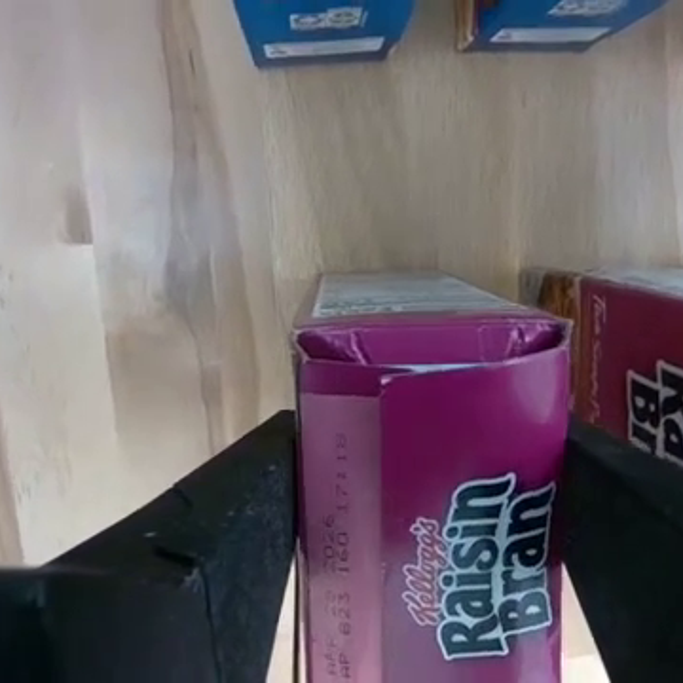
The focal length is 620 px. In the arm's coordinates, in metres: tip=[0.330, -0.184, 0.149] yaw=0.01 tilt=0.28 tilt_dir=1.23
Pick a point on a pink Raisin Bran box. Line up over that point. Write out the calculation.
Pink Raisin Bran box: at (427, 496)
Going straight down, the gripper lands at: (436, 443)
Error right in the image: about -0.005 m
Error up in the image: about -0.002 m
Image right, in the arm's axes = (cos(yaw), sin(yaw)) = (cos(0.01), sin(0.01)) = (1.000, 0.010)
Image up, in the arm's axes = (-sin(yaw), cos(yaw)) = (-0.010, 1.000)
Move = error right * image right + error up * image up = -0.005 * (1.000, 0.010) + (-0.002) * (-0.010, 1.000) = (-0.005, -0.002) m
New position = tip + move = (0.330, -0.184) + (-0.005, -0.002) = (0.325, -0.186) m
Length of the move = sqrt((-0.005)^2 + (-0.002)^2) = 0.005 m
Lined up to begin with (within 0.02 m)? 0.005 < 0.02, so yes
